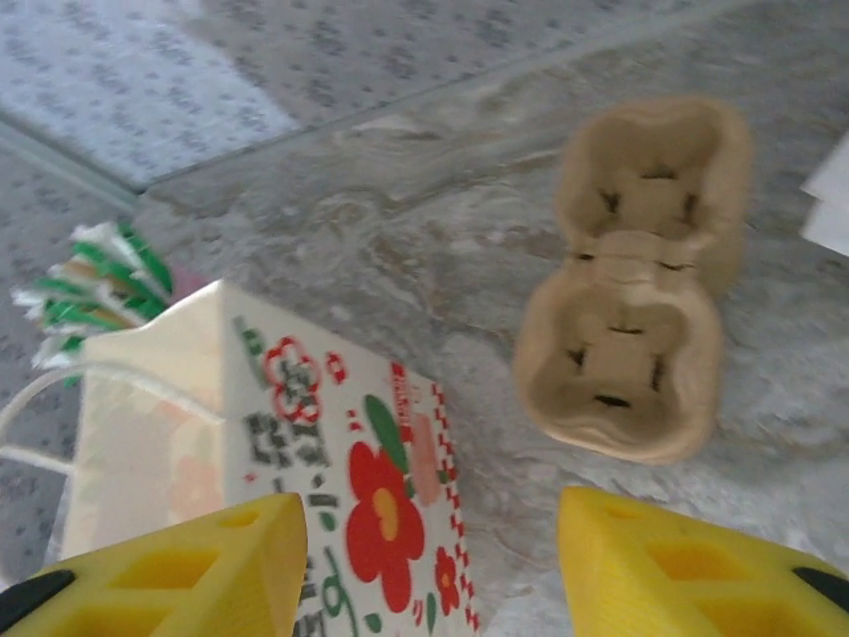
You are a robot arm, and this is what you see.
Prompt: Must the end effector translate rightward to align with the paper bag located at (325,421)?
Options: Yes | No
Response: No

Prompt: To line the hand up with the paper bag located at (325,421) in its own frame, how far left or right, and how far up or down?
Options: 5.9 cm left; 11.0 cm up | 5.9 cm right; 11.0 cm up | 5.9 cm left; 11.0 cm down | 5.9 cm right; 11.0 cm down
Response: 5.9 cm left; 11.0 cm down

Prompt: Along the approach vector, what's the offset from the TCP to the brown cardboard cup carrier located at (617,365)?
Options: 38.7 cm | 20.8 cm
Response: 20.8 cm

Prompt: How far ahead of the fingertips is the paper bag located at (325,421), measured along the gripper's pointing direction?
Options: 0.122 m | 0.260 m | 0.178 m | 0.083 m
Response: 0.178 m

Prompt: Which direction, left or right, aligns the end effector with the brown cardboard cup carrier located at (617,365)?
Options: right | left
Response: right

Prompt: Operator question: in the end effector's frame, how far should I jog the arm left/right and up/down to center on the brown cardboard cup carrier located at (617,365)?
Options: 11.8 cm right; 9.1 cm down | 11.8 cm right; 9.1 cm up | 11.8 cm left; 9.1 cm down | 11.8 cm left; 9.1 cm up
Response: 11.8 cm right; 9.1 cm down

